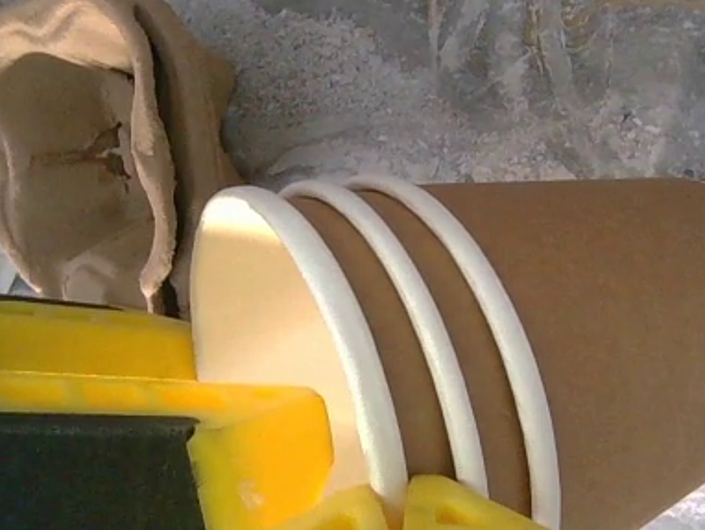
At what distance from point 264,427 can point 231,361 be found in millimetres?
45

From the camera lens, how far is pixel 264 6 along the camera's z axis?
0.833 ft

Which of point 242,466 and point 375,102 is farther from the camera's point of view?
point 375,102

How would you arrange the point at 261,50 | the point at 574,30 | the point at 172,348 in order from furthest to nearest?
the point at 261,50, the point at 574,30, the point at 172,348

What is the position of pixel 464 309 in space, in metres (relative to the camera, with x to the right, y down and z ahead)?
(0.016, 0.006, 0.101)

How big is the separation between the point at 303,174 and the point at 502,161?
7.7 centimetres

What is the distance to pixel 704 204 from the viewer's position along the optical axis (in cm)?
14.9

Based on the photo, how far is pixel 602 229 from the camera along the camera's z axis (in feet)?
0.41

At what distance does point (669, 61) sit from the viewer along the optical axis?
0.600 feet

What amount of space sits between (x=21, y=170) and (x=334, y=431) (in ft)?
0.64

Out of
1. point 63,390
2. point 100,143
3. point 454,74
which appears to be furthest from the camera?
point 100,143

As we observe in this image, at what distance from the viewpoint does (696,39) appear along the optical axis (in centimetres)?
17.8

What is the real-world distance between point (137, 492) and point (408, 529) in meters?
0.04

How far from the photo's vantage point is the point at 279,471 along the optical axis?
112 millimetres

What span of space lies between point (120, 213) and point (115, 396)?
197 millimetres

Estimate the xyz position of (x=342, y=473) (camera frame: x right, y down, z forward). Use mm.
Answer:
(-2, 36, 124)

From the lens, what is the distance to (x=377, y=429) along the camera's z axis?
86 mm

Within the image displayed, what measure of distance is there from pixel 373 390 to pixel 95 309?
0.10 metres

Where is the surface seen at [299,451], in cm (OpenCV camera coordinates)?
(-0.8, 3.0, 11.8)

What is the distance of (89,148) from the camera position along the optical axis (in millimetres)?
285

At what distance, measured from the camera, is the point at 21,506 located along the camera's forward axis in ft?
0.30

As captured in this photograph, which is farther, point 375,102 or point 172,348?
point 375,102
